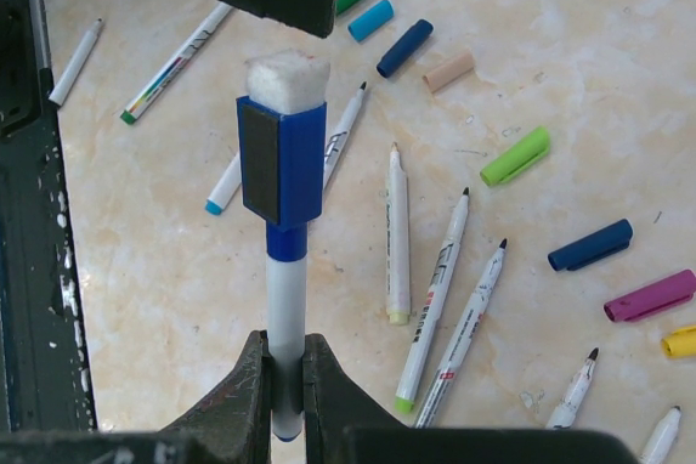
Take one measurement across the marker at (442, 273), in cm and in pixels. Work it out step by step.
True span ≈ 13.3 cm
Edge pixels: (401, 410), (468, 188)
Apparent span = √((468 − 401)² + (410 − 188)²) = 232 px
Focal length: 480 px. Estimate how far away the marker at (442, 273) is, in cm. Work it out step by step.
Distance from the camera = focal length × true span / apparent span = 480 × 13.3 / 232 = 27.5 cm
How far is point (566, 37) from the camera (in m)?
0.285
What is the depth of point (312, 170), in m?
0.088
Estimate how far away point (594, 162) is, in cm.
26.6
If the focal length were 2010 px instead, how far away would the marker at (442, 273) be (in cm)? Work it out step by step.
Distance from the camera = focal length × true span / apparent span = 2010 × 13.3 / 232 = 115.2 cm
